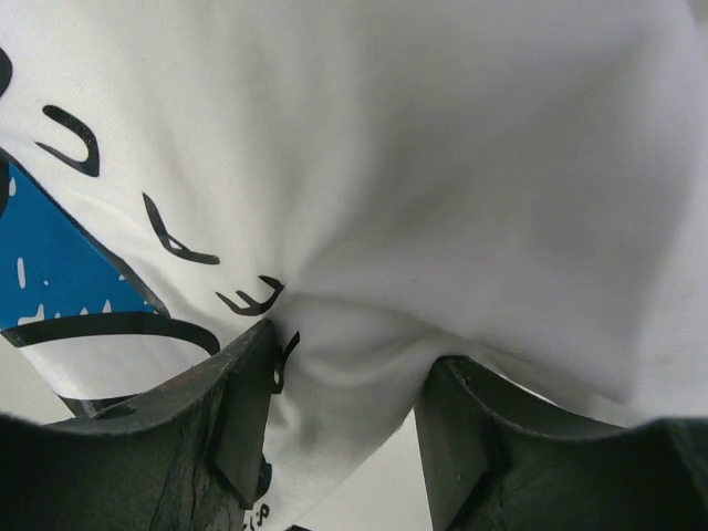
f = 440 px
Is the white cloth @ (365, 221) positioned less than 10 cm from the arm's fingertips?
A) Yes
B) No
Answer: A) Yes
